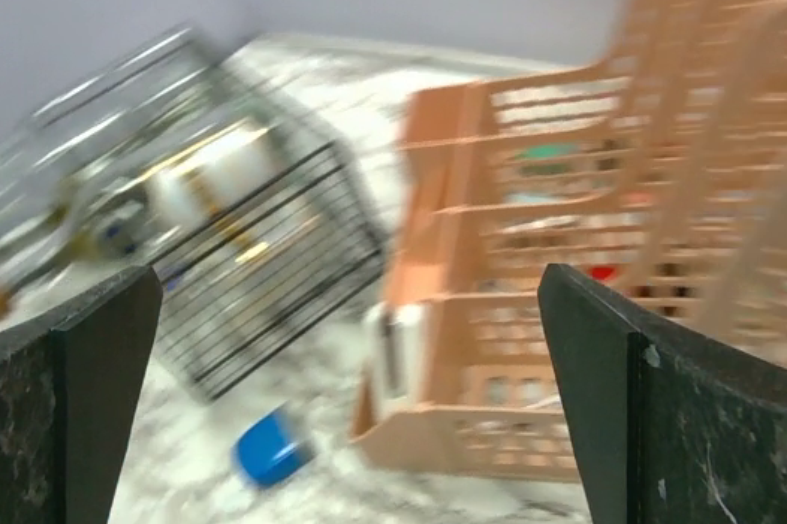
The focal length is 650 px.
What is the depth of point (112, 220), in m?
0.45
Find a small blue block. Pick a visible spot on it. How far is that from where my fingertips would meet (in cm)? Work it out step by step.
Where the fingertips would meet: at (351, 277), depth ~ 14.9 cm
Small blue block: at (271, 452), depth ~ 45.9 cm
Ahead = object depth - fingertip depth = 45.9 - 14.9 = 31.0 cm
Right of the fingertips ~ -6.8 cm
Down from the fingertips ~ 16.5 cm
Straight-line distance = sqrt(ahead**2 + right**2 + down**2) = sqrt(31.0**2 + (-6.8)**2 + 16.5**2) = 35.8 cm
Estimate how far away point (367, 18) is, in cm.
86.6
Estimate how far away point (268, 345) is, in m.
0.56
